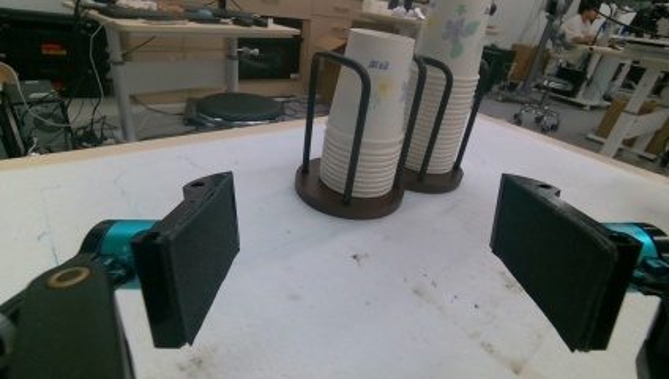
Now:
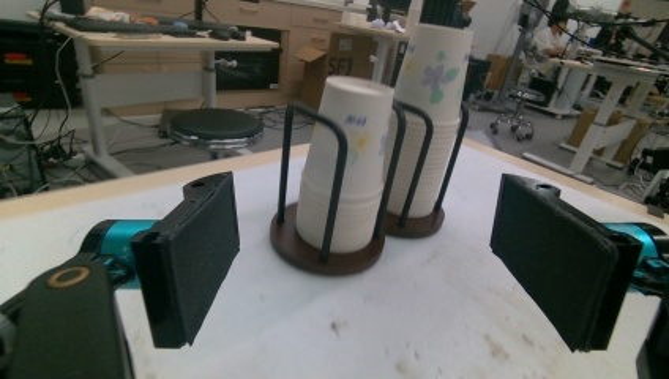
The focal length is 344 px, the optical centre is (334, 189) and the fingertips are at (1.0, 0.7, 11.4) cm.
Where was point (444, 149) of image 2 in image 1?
[463, 104]
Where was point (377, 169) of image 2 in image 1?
[398, 116]
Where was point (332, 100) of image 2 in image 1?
[356, 46]
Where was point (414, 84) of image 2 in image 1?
[434, 39]
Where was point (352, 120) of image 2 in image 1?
[375, 65]
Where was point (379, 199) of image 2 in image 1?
[400, 148]
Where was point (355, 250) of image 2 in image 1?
[376, 195]
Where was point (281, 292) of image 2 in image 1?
[306, 229]
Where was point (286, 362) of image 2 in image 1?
[312, 281]
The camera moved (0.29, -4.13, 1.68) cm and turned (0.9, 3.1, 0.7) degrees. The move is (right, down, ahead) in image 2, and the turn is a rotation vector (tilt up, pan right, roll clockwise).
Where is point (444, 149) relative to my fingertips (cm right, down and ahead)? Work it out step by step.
Match in image 1: (463, 104)
Lens distortion: small
Without the rotation = (463, 104) rotated by (-0.9, -3.1, -0.7) degrees = (441, 110)
Shift in y = 110 − 149 = -39 px
Pixels from centre = 110 − 189 = -79 px
Depth = (focal length × move down − pixels from centre × move ahead) / shift = (344 × (-4.13) − (-79) × 1.68) / (-39) = (-1420.72 − (-132.72)) / (-39) = -1288 / (-39) = 33.0 cm
Right of the camera = (x − centre x) × depth / focal length = (444 − 334) × 33.0 / 344 = 10.6 cm
Down from the camera = (y − centre y) × depth / focal length = (149 − 189) × 33.0 / 344 = -3.8 cm
From the fingertips = (right, down, depth) − fingertips = (10.6, -3.8, 33.0) − (1.0, 0.7, 11.4) = (9.6, -4.5, 21.6) cm
Between the fingers? no
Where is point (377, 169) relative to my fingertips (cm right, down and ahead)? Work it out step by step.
Match in image 1: (398, 116)
Lens distortion: small
Without the rotation = (398, 116) rotated by (-0.9, -3.1, -0.7) degrees = (378, 122)
Shift in y = 122 − 169 = -47 px
Pixels from centre = 122 − 189 = -67 px
Depth = (focal length × move down − pixels from centre × move ahead) / shift = (344 × (-4.13) − (-67) × 1.68) / (-47) = (-1420.72 − (-112.56)) / (-47) = -1308.16 / (-47) = 27.8 cm
Right of the camera = (x − centre x) × depth / focal length = (377 − 334) × 27.8 / 344 = 3.5 cm
Down from the camera = (y − centre y) × depth / focal length = (169 − 189) × 27.8 / 344 = -1.6 cm
From the fingertips = (right, down, depth) − fingertips = (3.5, -1.6, 27.8) − (1.0, 0.7, 11.4) = (2.5, -2.3, 16.4) cm
Between the fingers? no
